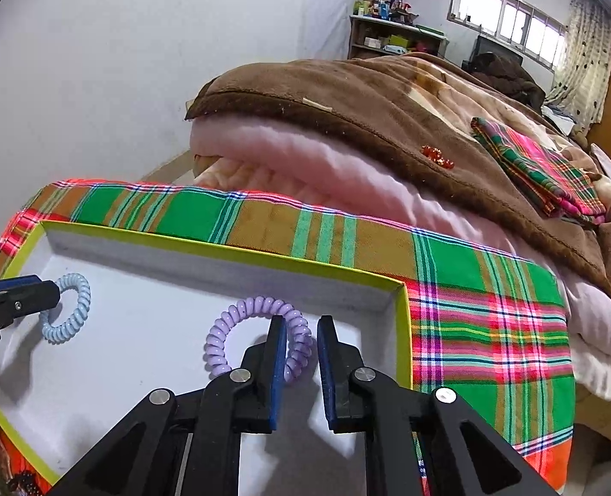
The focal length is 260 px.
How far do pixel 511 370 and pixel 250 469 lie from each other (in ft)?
0.54

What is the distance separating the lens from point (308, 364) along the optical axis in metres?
0.12

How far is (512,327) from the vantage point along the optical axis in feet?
0.45

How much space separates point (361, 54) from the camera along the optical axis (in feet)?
5.38

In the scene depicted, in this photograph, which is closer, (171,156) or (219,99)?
(219,99)

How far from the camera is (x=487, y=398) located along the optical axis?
0.11 m

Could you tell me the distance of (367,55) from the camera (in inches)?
63.98

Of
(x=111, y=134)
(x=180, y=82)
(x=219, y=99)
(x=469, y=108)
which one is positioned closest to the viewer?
(x=219, y=99)

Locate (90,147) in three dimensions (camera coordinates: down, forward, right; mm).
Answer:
(-343, 603, -703)

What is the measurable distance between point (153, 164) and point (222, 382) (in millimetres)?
1065

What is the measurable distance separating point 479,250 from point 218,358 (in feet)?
0.66

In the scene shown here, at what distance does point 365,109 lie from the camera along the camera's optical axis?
32.4cm

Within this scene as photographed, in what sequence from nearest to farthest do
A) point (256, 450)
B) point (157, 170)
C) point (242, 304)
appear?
1. point (256, 450)
2. point (242, 304)
3. point (157, 170)

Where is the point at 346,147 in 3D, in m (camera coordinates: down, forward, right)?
(-0.117, 0.289, 0.048)

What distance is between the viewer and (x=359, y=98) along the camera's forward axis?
0.33 m

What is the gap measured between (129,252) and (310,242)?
11.7 centimetres

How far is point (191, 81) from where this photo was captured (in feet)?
2.70

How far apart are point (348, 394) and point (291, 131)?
29.1 cm

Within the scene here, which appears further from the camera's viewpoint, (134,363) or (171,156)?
(171,156)

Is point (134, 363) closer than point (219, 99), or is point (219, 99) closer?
point (134, 363)

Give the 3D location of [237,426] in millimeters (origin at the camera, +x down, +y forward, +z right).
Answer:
(51, 61, -19)

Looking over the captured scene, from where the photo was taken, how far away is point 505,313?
0.471ft

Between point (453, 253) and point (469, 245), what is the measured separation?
0.080ft
